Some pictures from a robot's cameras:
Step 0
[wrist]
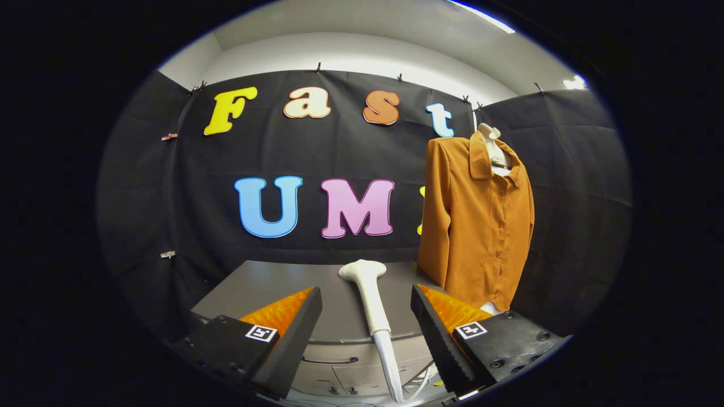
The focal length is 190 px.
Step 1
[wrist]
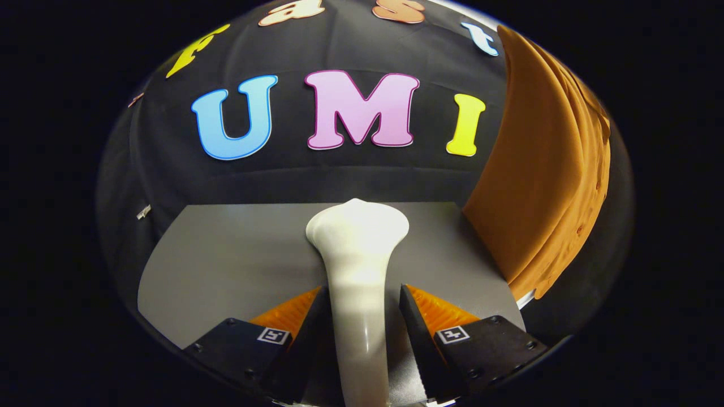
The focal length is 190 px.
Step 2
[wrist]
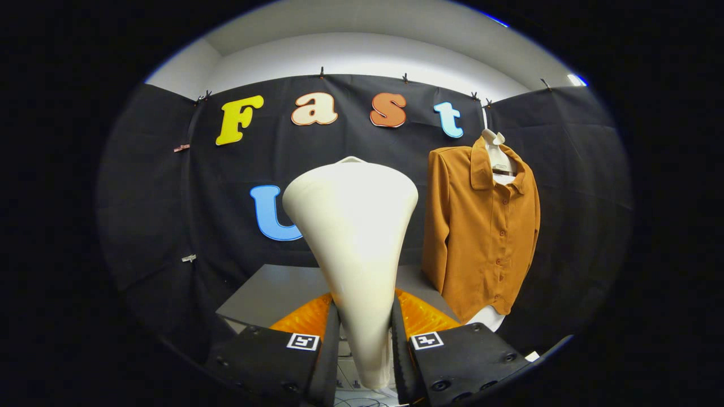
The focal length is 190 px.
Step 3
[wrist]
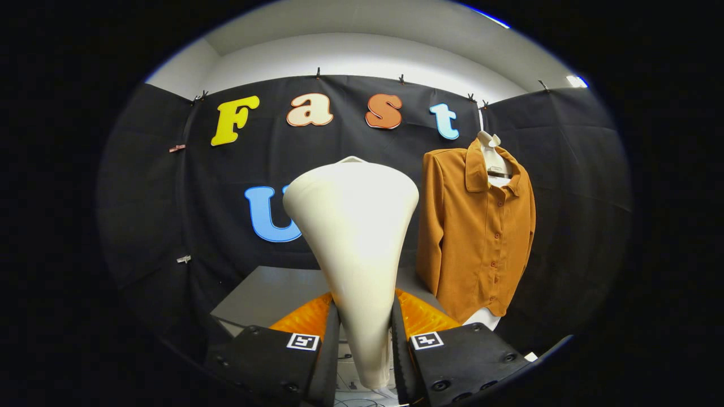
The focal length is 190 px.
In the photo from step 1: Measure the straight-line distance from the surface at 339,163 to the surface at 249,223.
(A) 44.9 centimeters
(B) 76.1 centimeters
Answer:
A
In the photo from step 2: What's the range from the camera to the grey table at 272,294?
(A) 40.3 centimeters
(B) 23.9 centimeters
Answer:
A
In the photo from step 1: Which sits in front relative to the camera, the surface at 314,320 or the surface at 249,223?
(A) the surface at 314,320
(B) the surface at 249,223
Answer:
A
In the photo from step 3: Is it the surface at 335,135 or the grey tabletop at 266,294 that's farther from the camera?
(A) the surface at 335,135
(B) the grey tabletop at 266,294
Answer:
A
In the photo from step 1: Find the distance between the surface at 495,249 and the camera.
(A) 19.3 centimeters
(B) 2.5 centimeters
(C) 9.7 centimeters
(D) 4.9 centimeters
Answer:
A
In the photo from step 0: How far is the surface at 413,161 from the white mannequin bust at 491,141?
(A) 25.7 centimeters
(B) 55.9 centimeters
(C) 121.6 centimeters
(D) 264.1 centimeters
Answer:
B
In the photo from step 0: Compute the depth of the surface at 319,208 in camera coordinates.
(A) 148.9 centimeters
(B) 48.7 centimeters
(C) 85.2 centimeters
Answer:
C
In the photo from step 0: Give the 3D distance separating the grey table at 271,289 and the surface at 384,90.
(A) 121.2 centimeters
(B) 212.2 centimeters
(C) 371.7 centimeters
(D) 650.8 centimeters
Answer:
A
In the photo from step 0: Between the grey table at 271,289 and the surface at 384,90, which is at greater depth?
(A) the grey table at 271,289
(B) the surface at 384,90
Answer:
B
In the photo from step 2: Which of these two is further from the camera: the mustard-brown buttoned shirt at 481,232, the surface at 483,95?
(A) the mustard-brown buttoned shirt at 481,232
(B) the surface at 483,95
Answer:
B
